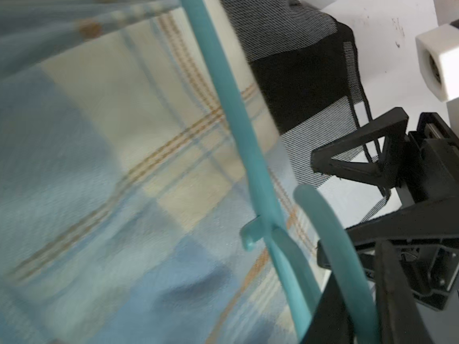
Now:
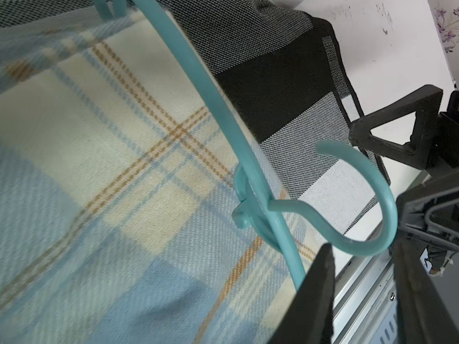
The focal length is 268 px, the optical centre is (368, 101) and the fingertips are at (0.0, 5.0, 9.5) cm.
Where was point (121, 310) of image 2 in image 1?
[148, 284]
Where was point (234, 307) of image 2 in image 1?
[254, 300]
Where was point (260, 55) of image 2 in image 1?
[286, 51]
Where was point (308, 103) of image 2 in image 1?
[324, 104]
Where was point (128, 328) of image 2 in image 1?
[152, 304]
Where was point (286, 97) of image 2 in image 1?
[305, 95]
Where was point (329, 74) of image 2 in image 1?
[345, 78]
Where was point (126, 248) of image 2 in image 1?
[161, 221]
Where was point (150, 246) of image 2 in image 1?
[182, 222]
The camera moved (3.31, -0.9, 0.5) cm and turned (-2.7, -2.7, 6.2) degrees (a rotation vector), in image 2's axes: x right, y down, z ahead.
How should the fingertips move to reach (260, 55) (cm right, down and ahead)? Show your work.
Match in image 1: (286, 51)
Lens distortion: small
Corrected for the turn = (286, 51) rotated by (2.7, 2.7, -6.2) degrees = (293, 47)
Shift in x = 293 - 260 = 33 px
Pixels from centre = 293 - 368 = -75 px
Depth = (focal length * move right - pixels from centre * move ahead) / shift = (268 * 3.31 - (-75) * 0.5) / 33 = (887.08 - (-37.5)) / 33 = 924.58 / 33 = 28.0 cm
Right of the camera ≈ -11.2 cm
Down from the camera ≈ -4.5 cm
From the fingertips = (right, down, depth) - fingertips = (-11.2, -4.5, 28.0) - (0.0, 5.0, 9.5) = (-11.2, -9.5, 18.5) cm
Between the fingers? no
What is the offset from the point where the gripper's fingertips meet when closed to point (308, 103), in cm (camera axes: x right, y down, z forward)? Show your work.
Match in image 1: (324, 104)
Lens distortion: small
Corrected for the turn = (324, 104) rotated by (2.7, 2.7, -6.2) degrees = (337, 95)
Shift in x = 337 - 308 = 29 px
Pixels from centre = 337 - 368 = -31 px
Depth = (focal length * move right - pixels from centre * move ahead) / shift = (268 * 3.31 - (-31) * 0.5) / 29 = (887.08 - (-15.5)) / 29 = 902.58 / 29 = 31.1 cm
Right of the camera = (x - centre x) * depth / focal length = (308 - 368) * 31.1 / 268 = -7.0 cm
Down from the camera = (y - centre y) * depth / focal length = (103 - 101) * 31.1 / 268 = 0.2 cm
From the fingertips = (right, down, depth) - fingertips = (-7.0, 0.2, 31.1) - (0.0, 5.0, 9.5) = (-7.0, -4.8, 21.6) cm
Between the fingers? no
